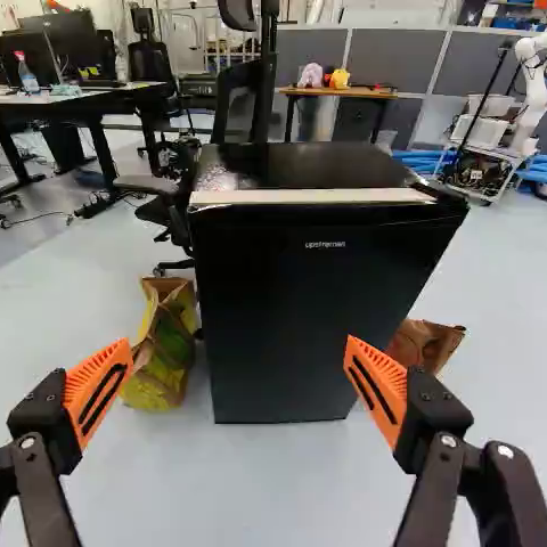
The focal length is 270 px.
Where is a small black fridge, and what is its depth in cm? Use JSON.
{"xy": [321, 238], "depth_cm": 46.3}
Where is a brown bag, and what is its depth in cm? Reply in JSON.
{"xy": [425, 344], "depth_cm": 92.3}
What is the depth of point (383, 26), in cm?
238.3
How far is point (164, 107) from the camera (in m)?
2.378
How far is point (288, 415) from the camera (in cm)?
90.6
